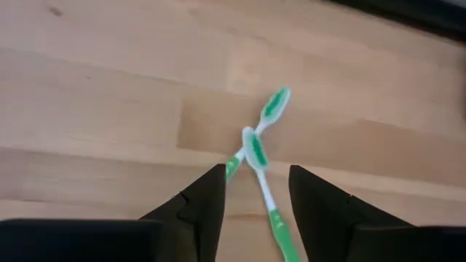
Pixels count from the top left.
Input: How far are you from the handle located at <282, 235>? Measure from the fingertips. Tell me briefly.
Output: 90 millimetres.
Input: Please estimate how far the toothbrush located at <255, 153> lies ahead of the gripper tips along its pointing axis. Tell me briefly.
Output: 61 millimetres ahead.
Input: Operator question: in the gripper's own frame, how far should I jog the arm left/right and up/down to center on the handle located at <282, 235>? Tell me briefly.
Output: The gripper should go 25 millimetres right and 76 millimetres down.
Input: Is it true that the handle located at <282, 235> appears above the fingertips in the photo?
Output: No.
